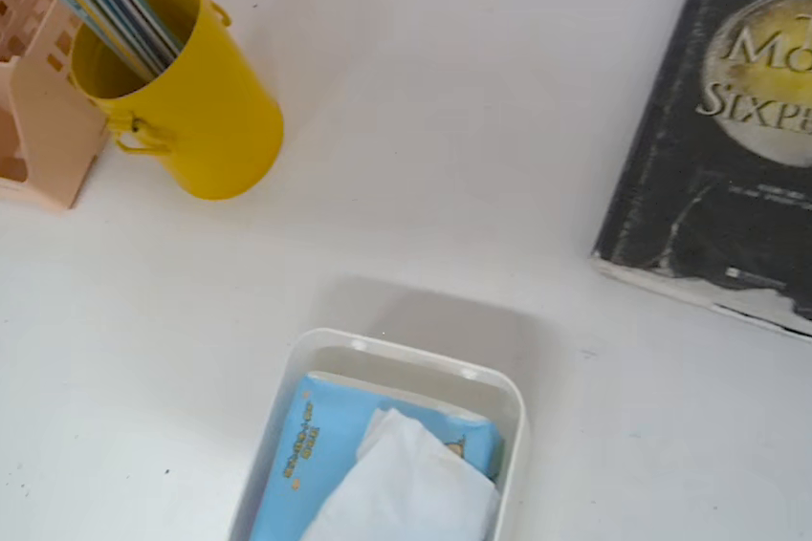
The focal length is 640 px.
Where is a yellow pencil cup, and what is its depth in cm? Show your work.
Pixel: (203, 117)
Edges: (113, 133), (238, 47)
Apparent size = √((238 - 113)² + (133 - 47)²) = 152 px
Physical size ≈ 9.1 cm
Distance = focal length · physical size / apparent size = 640 · 9.1 / 152 = 38.3 cm
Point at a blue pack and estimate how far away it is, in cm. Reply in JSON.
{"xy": [330, 407], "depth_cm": 31.8}
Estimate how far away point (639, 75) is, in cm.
40.0
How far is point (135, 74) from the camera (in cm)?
42.8
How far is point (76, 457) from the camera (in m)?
0.42
